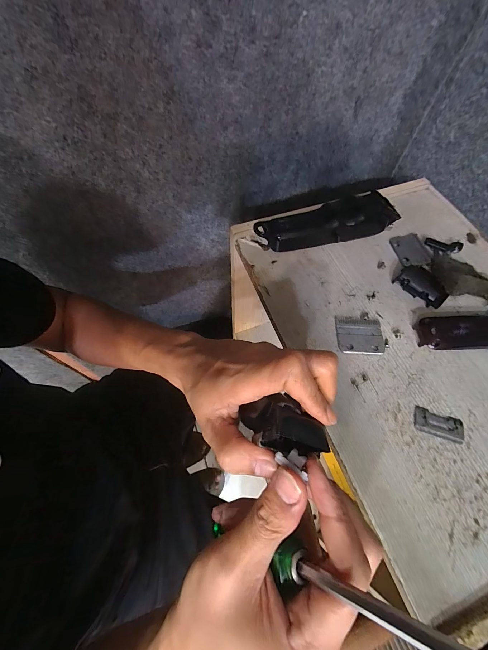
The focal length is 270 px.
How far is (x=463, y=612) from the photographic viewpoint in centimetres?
18.0

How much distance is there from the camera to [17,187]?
32.7 centimetres

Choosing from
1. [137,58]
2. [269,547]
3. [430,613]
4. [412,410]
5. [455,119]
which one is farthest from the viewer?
[455,119]

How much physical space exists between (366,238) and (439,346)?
15.4 cm

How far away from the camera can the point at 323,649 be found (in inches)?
4.58

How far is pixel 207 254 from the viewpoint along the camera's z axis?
0.551m

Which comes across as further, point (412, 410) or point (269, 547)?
point (412, 410)

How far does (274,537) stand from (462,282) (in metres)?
0.290

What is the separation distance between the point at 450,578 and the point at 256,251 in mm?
333

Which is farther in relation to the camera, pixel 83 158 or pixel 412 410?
pixel 83 158

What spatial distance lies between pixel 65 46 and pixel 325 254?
325 mm

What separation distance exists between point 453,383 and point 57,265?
0.567 m

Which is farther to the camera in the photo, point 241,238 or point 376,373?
point 241,238

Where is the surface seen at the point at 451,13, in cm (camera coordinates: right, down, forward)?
(25.8, -38.8, 33.1)

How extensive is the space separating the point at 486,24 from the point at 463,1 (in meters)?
0.047

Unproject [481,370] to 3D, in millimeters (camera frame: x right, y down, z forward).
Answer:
(232, 45, 260)

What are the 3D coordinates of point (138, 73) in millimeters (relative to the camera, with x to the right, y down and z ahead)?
(-112, -265, 280)

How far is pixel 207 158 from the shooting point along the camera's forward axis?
0.382 metres

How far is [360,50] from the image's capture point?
0.341m

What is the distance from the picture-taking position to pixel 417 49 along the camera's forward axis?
1.198 ft

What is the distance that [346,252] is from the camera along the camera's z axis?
0.330m

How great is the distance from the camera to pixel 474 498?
8.38 inches

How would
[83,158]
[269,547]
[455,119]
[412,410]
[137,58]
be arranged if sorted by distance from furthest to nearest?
[455,119] → [83,158] → [137,58] → [412,410] → [269,547]
